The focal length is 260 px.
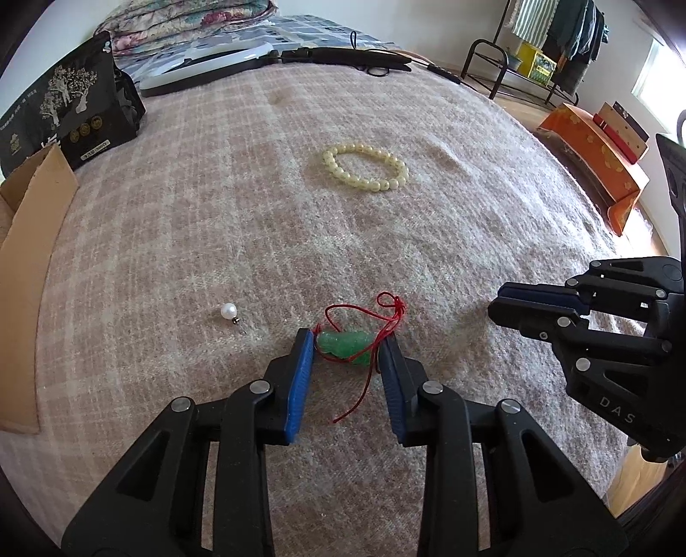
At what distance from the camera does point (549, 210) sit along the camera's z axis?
0.676 ft

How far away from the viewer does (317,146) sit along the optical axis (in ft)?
0.659

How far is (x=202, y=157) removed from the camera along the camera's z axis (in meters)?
0.184

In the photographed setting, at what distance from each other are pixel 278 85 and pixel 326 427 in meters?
0.353

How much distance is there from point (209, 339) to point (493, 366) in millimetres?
155

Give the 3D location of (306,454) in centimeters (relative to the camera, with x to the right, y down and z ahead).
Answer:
(-1.7, 8.4, 9.8)

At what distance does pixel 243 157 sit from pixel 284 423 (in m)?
0.191

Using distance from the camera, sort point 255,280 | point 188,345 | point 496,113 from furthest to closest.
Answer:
1. point 496,113
2. point 255,280
3. point 188,345

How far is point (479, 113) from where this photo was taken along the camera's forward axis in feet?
0.947

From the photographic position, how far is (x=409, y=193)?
0.600 ft

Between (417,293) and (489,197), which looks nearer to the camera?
(417,293)

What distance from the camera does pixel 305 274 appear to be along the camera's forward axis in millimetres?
143

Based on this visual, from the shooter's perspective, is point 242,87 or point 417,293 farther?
point 242,87

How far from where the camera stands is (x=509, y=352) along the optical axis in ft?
0.433

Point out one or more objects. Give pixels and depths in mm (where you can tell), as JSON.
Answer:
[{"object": "green jade pendant", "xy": [343, 348], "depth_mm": 120}, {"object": "cream bead bracelet", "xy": [364, 166]}, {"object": "red cord", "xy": [388, 301]}, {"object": "checked blanket", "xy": [257, 214], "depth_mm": 160}]

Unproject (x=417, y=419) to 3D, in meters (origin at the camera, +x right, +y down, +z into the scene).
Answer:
(0.023, 0.046, 0.070)

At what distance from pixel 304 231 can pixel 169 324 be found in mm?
96

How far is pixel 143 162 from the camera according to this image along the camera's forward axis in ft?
0.589
